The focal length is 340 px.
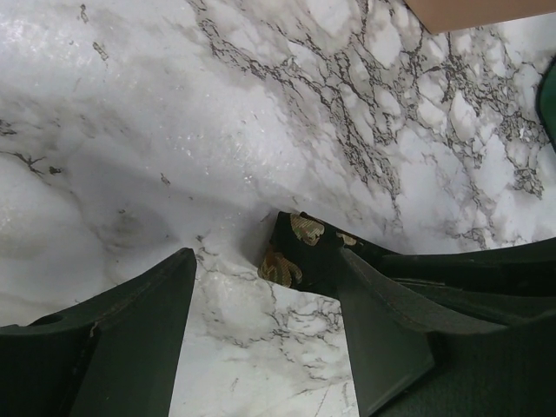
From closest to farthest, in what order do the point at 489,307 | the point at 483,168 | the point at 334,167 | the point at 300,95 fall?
1. the point at 489,307
2. the point at 300,95
3. the point at 334,167
4. the point at 483,168

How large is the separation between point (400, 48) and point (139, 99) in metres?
0.146

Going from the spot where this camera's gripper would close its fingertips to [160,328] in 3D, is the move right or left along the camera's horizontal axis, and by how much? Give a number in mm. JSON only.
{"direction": "left", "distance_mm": 31}

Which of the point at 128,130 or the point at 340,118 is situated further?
the point at 340,118

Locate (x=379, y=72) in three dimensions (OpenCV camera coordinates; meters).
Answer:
(0.055, -0.079, 0.191)

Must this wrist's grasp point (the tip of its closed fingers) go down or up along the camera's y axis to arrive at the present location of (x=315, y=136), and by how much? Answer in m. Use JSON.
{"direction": "up", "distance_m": 0.059}

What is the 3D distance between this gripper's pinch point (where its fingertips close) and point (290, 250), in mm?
17

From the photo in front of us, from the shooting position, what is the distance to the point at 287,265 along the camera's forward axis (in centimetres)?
16.1

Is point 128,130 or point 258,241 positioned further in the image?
point 258,241

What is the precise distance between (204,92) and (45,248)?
9.1cm

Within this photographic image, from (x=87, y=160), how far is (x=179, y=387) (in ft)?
0.423

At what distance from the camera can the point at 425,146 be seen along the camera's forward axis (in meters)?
0.227

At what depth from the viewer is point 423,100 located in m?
0.214

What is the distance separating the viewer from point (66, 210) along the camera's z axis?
0.440ft

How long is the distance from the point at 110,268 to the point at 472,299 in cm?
16.1

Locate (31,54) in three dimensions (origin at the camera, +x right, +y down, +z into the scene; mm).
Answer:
(-86, -54, 116)

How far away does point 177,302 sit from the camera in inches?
4.81

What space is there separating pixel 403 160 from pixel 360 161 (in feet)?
0.122

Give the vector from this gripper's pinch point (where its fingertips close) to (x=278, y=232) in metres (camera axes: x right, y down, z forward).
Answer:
(0.006, -0.009, 0.022)

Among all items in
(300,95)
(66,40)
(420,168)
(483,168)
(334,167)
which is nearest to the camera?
(66,40)

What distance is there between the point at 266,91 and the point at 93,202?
0.091 meters

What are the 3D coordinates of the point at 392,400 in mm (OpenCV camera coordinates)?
(26, 44, 78)

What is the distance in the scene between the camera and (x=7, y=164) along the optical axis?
0.121 meters

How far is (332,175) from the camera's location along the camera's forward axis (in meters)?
0.195

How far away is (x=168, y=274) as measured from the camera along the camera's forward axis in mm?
113

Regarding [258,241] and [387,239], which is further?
[387,239]

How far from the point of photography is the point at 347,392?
262 mm
